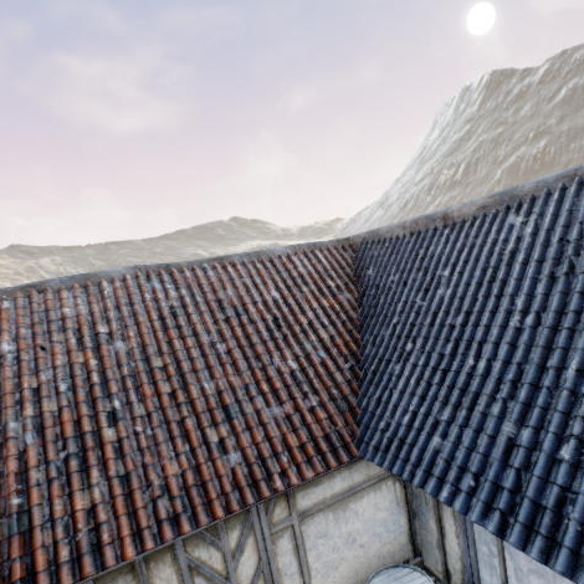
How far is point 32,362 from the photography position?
5.44 metres

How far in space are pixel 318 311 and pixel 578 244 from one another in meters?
3.96

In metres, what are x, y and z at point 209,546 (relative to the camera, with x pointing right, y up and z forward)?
(-0.95, -2.94, 4.42)

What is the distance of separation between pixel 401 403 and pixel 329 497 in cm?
160

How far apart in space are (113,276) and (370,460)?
16.2 ft

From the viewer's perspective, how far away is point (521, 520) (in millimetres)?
3045

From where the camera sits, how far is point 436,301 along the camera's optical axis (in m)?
5.41

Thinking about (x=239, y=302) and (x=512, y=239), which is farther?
(x=239, y=302)

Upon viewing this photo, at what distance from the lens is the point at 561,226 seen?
4.25 metres

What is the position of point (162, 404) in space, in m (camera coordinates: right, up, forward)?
(-1.69, -1.49, 5.21)

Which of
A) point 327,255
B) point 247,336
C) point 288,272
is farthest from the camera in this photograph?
point 327,255

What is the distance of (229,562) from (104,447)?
1983mm

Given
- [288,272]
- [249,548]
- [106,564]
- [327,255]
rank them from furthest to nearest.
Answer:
[327,255], [288,272], [249,548], [106,564]

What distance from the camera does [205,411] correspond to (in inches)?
207

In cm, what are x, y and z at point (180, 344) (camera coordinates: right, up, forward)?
(-164, -81, 600)

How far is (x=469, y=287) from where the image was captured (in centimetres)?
507

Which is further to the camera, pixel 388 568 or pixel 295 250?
pixel 295 250

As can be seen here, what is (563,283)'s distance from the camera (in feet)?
12.8

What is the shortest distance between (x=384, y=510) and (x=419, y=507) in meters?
0.59

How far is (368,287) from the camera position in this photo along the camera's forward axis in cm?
730

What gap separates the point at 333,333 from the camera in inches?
260

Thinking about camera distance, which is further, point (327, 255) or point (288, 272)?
point (327, 255)

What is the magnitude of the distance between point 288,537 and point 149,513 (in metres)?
1.76
